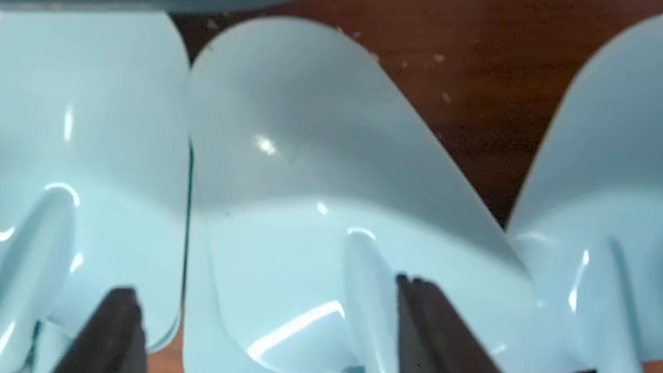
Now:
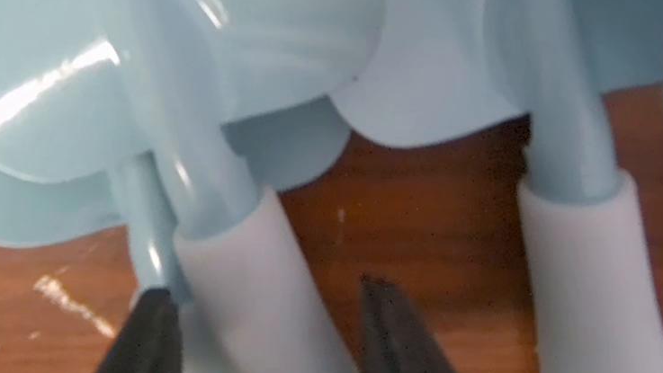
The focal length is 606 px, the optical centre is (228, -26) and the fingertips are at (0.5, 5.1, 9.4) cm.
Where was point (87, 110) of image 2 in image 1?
[322, 339]
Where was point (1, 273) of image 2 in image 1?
out of view
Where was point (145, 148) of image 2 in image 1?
[354, 364]
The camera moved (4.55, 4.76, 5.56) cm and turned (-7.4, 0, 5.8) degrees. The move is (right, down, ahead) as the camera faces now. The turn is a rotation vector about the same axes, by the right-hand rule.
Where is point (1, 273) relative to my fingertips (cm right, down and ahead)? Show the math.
In image 1: out of view, so can't triangulate
Estimated depth ≈ 12.1 cm
Right of the camera ≈ -4.6 cm
Down from the camera ≈ 5.6 cm
From the fingertips = (right, down, depth) - fingertips = (-4.6, 5.6, 12.1) - (0.5, 5.1, 9.4) = (-5.1, 0.5, 2.7) cm
Between the fingers? no
